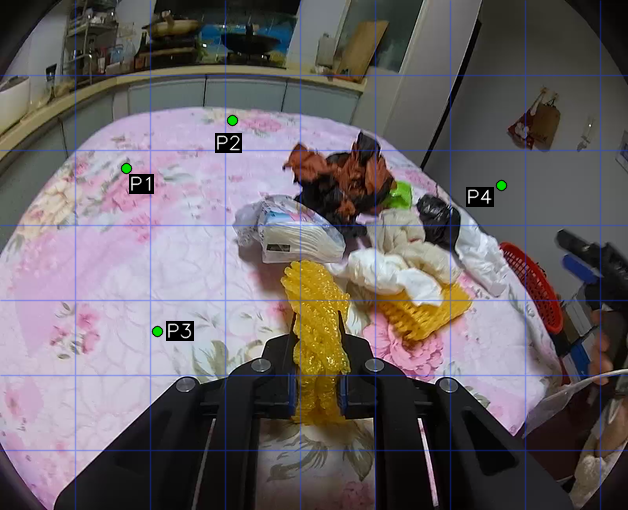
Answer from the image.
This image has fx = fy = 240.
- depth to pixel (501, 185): 153.0 cm
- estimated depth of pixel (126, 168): 21.3 cm
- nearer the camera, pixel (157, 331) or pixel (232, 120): pixel (157, 331)
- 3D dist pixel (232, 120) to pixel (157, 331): 39.4 cm
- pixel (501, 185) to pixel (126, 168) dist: 231.2 cm
